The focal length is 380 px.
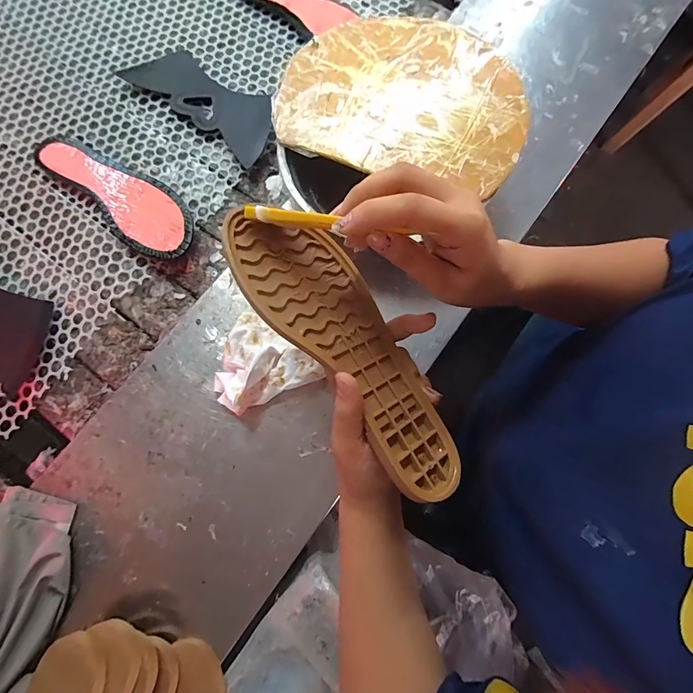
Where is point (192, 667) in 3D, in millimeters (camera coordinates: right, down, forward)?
(-128, 266, 317)

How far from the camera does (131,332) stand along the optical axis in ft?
1.382

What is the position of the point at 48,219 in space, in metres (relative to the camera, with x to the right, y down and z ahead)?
(-0.348, -0.148, 0.446)

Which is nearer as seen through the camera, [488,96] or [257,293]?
[257,293]

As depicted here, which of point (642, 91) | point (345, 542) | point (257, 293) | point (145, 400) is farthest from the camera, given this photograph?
point (642, 91)

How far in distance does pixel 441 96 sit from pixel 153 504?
1.562ft

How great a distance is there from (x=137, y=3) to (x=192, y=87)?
6.65 inches

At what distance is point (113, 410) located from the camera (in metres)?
0.374

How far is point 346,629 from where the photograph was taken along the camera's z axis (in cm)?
28.1

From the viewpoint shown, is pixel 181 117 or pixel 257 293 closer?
pixel 257 293

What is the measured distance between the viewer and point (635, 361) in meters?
0.258

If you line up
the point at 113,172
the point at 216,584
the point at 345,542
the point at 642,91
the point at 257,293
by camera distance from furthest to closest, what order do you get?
the point at 642,91 > the point at 113,172 > the point at 216,584 > the point at 345,542 > the point at 257,293

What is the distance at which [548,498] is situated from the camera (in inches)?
9.63

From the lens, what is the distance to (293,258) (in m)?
0.282

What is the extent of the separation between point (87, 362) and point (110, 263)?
112mm

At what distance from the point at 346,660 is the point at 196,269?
1.294ft

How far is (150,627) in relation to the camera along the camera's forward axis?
334mm

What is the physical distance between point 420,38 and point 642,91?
1.500 m

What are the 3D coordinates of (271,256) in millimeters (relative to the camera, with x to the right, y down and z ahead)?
(-53, -64, 270)

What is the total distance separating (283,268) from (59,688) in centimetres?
34.0

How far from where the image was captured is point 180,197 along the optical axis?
452 millimetres

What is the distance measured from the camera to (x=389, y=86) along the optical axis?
1.247 ft
